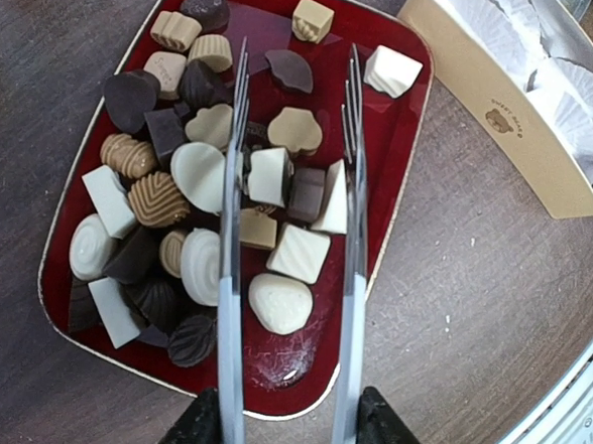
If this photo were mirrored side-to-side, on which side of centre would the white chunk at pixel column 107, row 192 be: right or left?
Right.
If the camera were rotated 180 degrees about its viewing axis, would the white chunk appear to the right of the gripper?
Yes.
